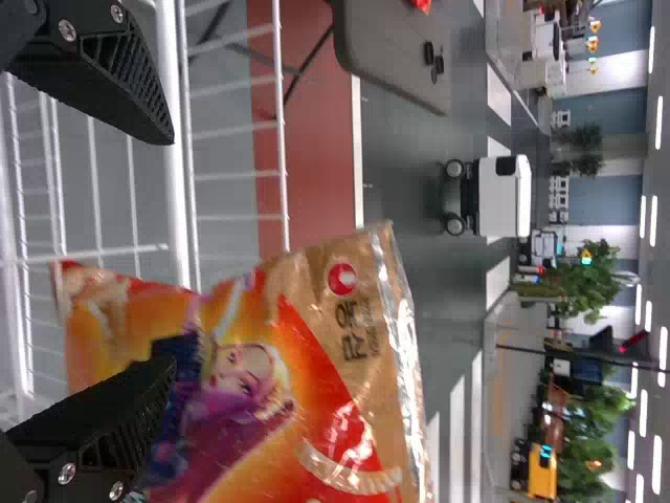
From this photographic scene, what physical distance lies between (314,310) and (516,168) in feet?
12.468

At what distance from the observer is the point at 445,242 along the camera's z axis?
4016 mm

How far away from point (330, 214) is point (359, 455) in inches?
85.48

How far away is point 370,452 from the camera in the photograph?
6.63 inches

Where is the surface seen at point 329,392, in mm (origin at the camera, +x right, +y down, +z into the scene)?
(-4, 60, 171)

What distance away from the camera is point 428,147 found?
3498 mm

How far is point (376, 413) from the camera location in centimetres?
16.9

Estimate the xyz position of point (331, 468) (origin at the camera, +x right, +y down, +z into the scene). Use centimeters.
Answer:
(-0.3, 9.1, 16.9)

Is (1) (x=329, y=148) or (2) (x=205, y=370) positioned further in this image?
(1) (x=329, y=148)

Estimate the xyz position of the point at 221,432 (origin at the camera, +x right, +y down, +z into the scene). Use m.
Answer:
(-0.051, 0.080, 0.178)

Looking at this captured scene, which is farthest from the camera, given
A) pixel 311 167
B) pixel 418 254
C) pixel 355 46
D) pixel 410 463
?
pixel 418 254

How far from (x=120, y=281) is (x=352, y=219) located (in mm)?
2321

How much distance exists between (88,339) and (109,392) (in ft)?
0.325

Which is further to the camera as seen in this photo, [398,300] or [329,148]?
[329,148]

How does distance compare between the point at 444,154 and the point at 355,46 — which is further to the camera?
the point at 444,154

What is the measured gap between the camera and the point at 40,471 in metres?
0.090

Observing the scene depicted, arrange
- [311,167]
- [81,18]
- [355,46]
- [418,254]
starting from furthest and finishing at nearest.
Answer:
[418,254] → [311,167] → [355,46] → [81,18]

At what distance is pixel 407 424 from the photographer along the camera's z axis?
16.9cm

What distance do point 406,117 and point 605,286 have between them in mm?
5375

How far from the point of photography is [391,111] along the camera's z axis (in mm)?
2903

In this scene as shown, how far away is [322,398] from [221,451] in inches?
2.03

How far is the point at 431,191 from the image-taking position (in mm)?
3606

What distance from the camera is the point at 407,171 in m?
3.167
